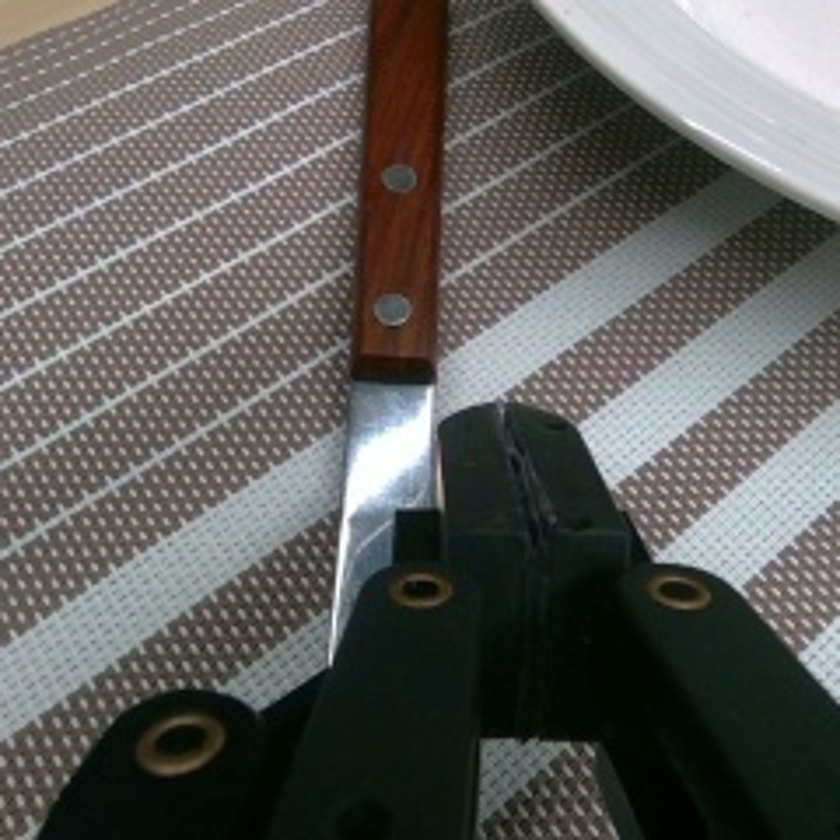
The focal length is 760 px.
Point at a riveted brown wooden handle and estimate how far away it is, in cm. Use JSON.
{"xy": [393, 351], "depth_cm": 10.1}
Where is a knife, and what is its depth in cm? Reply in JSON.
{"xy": [393, 299], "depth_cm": 11.8}
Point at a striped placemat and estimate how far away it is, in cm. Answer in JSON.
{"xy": [29, 250], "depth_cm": 13.3}
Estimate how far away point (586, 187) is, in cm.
14.3
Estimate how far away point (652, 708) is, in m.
0.062
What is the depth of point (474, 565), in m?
0.076
